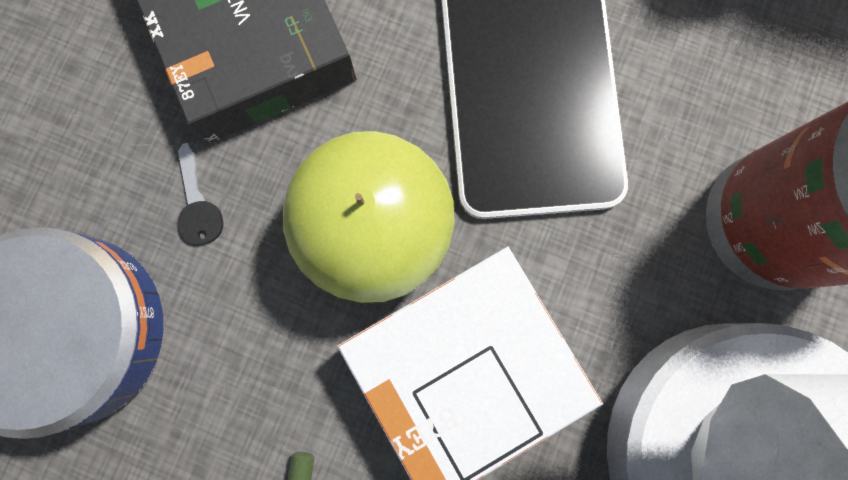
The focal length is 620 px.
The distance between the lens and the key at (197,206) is 28.7 cm.
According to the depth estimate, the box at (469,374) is 25.0 cm from the camera.
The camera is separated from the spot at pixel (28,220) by 28.9 cm.
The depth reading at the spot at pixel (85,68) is 29.9 cm.
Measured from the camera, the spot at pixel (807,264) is 23.1 cm away.
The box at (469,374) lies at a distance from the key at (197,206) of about 14.6 cm.
